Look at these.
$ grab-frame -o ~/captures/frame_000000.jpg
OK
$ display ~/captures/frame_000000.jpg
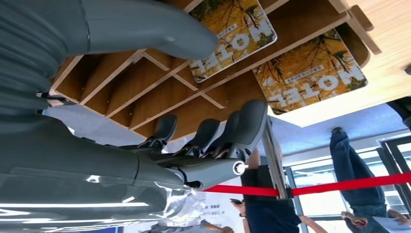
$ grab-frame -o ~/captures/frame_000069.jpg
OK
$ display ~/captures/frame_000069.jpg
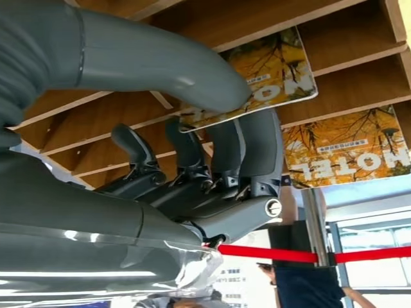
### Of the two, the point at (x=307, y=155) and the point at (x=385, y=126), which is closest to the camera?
The point at (x=385, y=126)

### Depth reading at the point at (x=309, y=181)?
~0.145 m

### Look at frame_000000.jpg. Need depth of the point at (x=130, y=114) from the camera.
~0.205 m

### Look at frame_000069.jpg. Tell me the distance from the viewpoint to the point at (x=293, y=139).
~0.155 m

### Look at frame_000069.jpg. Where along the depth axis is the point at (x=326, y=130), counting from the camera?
~0.143 m

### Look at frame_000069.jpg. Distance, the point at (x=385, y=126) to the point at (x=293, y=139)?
~0.048 m

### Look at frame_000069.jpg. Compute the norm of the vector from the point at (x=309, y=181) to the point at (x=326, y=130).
~0.029 m

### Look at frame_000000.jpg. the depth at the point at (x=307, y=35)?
~0.120 m

